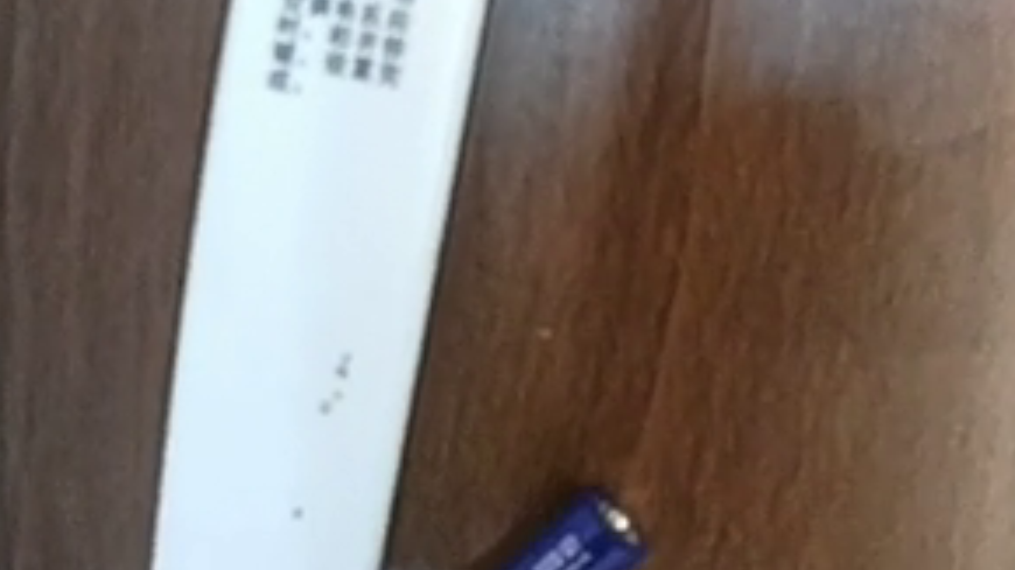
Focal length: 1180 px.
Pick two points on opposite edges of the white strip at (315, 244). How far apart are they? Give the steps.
True span ≈ 2.8 cm
Endpoints: (198, 222), (435, 267)
Span in pixels = sqrt((435 - 198)^2 + (267 - 222)^2) = 241 px
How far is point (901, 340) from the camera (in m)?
0.125
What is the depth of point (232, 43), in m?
0.130
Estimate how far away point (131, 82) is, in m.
0.137
